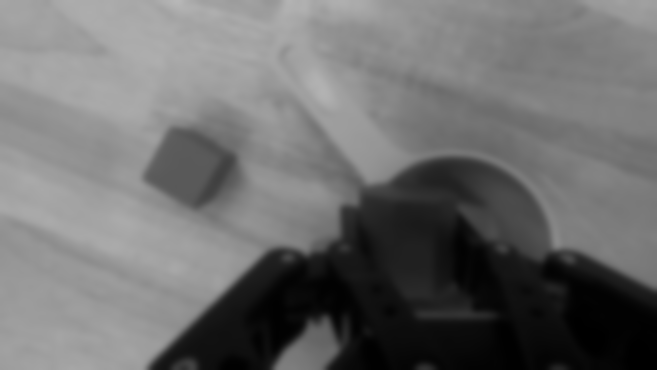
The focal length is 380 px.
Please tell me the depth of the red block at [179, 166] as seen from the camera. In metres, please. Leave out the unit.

0.196

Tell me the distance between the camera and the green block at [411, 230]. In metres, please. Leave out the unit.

0.137

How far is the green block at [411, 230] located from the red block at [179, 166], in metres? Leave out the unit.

0.125

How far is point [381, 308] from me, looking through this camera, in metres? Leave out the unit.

0.089

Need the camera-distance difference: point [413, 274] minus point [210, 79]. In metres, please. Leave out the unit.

-0.080

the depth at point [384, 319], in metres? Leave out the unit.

0.085

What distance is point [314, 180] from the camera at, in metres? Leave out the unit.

0.226

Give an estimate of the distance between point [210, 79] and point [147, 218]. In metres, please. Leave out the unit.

0.092

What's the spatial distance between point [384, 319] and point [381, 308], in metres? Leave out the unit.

0.004

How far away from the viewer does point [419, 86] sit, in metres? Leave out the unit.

0.219

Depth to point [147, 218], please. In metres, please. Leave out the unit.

0.229

